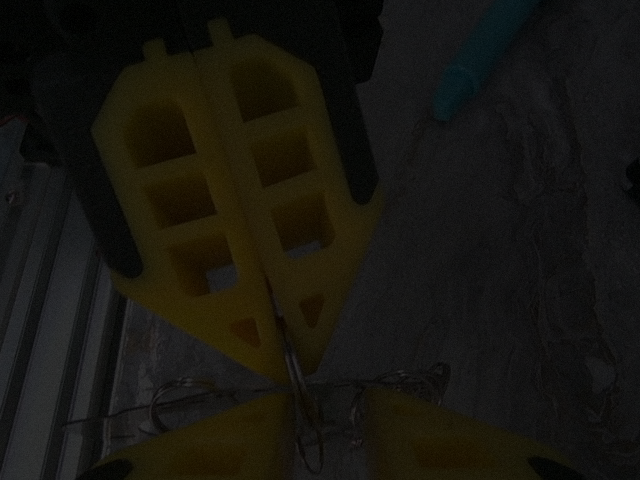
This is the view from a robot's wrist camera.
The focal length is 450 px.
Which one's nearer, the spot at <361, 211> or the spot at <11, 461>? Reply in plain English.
It's the spot at <361, 211>.

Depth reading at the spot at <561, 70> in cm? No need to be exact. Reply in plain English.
Estimated at 38 cm.

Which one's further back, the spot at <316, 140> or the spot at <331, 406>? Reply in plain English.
The spot at <331, 406> lies farther out.

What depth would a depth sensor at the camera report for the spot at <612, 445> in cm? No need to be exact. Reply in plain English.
Somewhere near 25 cm.

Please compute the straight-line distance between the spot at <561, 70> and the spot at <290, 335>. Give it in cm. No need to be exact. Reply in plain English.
Looks like 41 cm.

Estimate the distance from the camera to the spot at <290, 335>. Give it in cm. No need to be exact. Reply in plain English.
It's about 8 cm away.

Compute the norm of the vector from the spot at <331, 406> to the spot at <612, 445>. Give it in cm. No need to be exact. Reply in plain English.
I get 16 cm.

